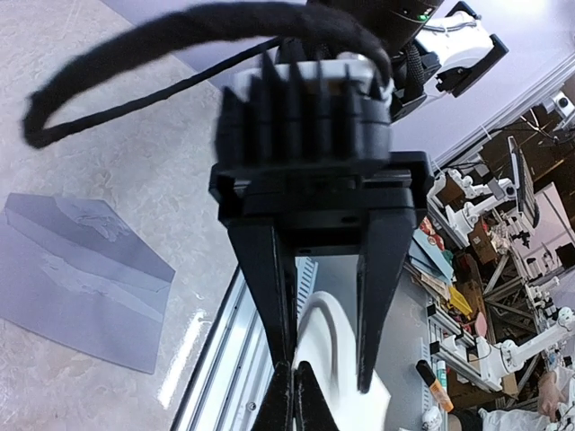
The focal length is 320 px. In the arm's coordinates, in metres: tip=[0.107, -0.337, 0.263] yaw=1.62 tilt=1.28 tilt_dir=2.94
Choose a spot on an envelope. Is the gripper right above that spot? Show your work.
Envelope: pixel (76, 279)
Spot straight below the gripper: (125, 408)
Offset right in the image ≈ -0.083 m
Offset up in the image ≈ 0.113 m
Image right, in the arm's axes = (cos(yaw), sin(yaw)) = (cos(1.62), sin(1.62)) = (-0.049, 0.999)
Image up, in the arm's axes = (-sin(yaw), cos(yaw)) = (-0.999, -0.049)
Move = offset right · image right + offset up · image up = -0.083 · (-0.049, 0.999) + 0.113 · (-0.999, -0.049) = (-0.109, -0.088) m
Target = tip + move = (0.107, -0.337) + (-0.109, -0.088) = (-0.002, -0.425) m
Distance to move = √((-0.109)² + (-0.088)²) = 0.140 m
Lined up (within 0.02 m)? 0.140 ≥ 0.02, so no
